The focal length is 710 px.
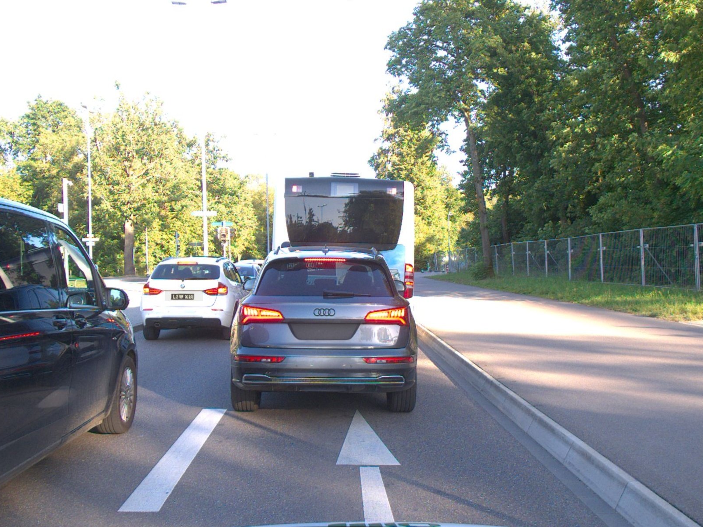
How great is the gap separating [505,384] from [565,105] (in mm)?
28450

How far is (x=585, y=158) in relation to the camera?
33370 millimetres

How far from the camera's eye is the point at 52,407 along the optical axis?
169 inches

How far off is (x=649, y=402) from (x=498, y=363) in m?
2.81

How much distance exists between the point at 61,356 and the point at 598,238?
26.9m

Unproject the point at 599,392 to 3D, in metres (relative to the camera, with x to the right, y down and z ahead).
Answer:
(2.53, 1.25, 7.27)

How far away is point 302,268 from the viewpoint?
6831mm

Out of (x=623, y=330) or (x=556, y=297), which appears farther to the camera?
(x=556, y=297)

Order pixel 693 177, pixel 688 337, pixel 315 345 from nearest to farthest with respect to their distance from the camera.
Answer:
1. pixel 315 345
2. pixel 688 337
3. pixel 693 177

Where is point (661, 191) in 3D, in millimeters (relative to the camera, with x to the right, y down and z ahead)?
(11692, -2577, 26776)

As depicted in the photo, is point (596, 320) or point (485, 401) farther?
point (596, 320)

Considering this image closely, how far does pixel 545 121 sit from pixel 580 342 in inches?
1041

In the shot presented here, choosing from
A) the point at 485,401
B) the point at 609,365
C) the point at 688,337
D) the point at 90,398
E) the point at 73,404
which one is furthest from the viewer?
the point at 688,337

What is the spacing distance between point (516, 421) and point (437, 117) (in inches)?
1269

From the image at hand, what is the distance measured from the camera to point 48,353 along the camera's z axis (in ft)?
14.3

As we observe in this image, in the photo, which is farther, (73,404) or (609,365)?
(609,365)

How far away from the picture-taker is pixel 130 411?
631 centimetres

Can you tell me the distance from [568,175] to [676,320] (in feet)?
66.2

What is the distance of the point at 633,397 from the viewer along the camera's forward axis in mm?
7043

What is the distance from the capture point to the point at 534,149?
3868 centimetres

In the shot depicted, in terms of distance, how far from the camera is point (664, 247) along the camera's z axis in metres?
23.7

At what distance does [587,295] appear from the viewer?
2091cm

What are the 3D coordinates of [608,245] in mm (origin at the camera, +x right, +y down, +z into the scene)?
(10347, -689, 28607)
